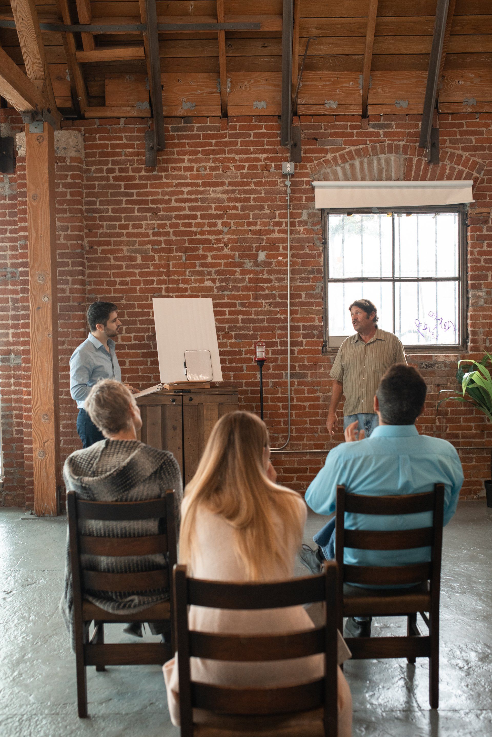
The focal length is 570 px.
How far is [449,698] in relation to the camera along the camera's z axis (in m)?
2.32

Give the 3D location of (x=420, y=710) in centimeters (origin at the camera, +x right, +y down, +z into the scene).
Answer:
(69, 136, 225)

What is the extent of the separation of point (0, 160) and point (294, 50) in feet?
9.22

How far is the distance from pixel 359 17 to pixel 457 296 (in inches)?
103

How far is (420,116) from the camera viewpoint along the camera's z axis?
17.1ft

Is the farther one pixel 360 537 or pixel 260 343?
pixel 260 343

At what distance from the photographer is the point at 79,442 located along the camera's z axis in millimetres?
5246

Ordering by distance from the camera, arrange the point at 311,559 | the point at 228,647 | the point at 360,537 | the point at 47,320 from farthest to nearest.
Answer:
the point at 47,320 > the point at 311,559 > the point at 360,537 > the point at 228,647

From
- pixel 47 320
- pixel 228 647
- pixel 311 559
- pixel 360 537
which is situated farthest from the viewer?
pixel 47 320

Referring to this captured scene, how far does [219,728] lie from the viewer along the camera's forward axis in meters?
1.44

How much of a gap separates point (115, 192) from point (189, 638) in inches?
182

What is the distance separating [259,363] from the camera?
5086 mm

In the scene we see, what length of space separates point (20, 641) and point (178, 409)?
2.32m

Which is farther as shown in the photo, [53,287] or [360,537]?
[53,287]

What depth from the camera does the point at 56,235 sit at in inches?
204

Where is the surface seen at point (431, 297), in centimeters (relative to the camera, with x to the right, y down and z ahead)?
(175, -67, 536)

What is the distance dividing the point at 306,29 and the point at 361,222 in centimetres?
172

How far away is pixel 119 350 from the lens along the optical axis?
5.30 m

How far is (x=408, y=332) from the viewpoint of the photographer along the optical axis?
17.5 ft

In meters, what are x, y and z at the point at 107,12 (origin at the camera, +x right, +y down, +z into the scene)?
(-1.19, -3.05, 4.86)

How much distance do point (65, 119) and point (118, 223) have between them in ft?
3.47

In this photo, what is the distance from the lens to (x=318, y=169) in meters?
5.24

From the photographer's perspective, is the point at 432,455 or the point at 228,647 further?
the point at 432,455
